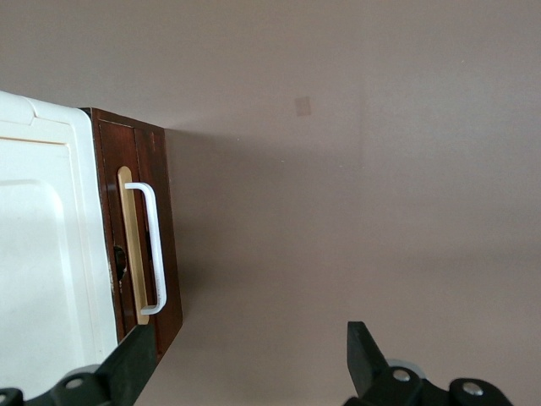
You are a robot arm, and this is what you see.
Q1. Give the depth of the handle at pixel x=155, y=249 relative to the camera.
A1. About 40.8 cm

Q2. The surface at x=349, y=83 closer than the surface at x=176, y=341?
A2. Yes

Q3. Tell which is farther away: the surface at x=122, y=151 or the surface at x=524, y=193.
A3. The surface at x=524, y=193

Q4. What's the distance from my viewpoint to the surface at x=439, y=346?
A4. About 57.0 cm

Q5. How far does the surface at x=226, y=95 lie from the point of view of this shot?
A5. About 52.6 cm

